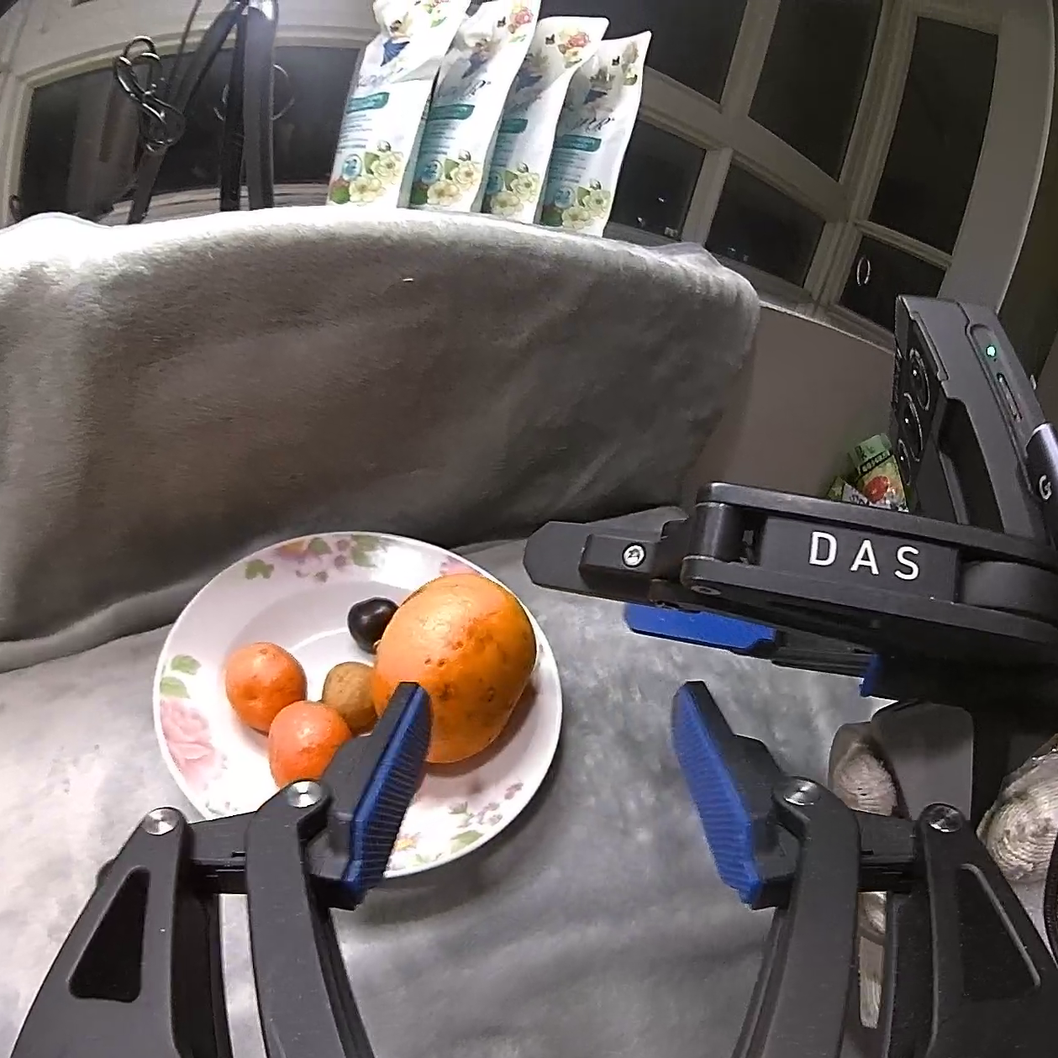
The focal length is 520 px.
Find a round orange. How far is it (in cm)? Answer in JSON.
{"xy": [461, 639], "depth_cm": 17.0}
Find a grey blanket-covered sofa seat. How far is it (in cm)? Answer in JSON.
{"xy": [331, 350], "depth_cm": 20.3}
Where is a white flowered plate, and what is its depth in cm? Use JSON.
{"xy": [289, 593], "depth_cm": 23.7}
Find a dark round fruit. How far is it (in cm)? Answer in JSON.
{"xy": [368, 616], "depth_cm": 23.3}
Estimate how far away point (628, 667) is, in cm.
27.4
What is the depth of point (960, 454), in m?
0.096
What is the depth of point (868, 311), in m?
1.442
